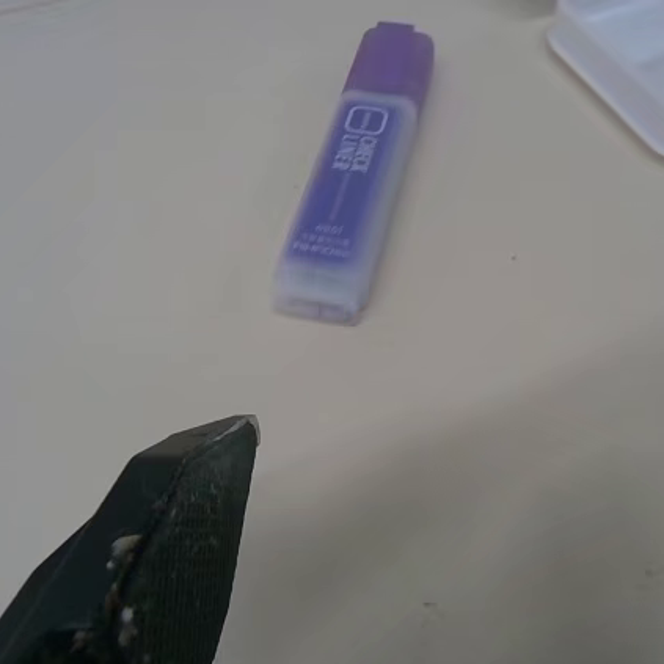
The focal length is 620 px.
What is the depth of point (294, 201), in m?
0.19
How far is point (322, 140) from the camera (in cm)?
20.6
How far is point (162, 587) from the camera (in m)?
0.07
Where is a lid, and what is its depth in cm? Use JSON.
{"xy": [393, 63], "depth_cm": 20.1}
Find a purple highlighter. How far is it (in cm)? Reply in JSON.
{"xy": [327, 267], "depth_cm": 16.2}
